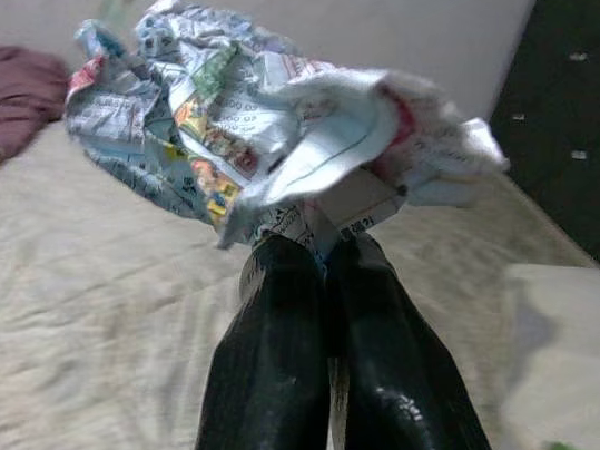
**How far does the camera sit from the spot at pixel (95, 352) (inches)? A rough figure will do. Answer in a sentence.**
Seen from the camera, the spot at pixel (95, 352) lies at a depth of 22 inches.

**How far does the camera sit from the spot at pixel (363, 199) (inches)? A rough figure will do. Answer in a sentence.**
Seen from the camera, the spot at pixel (363, 199) lies at a depth of 3 inches.

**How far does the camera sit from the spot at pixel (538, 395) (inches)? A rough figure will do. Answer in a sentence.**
Seen from the camera, the spot at pixel (538, 395) lies at a depth of 19 inches.

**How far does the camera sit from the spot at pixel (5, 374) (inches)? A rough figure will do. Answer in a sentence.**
Seen from the camera, the spot at pixel (5, 374) lies at a depth of 21 inches.

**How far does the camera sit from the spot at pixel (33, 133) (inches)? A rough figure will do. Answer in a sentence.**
Seen from the camera, the spot at pixel (33, 133) lies at a depth of 41 inches.

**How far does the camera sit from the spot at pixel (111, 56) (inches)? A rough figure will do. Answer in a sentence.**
Seen from the camera, the spot at pixel (111, 56) lies at a depth of 5 inches.

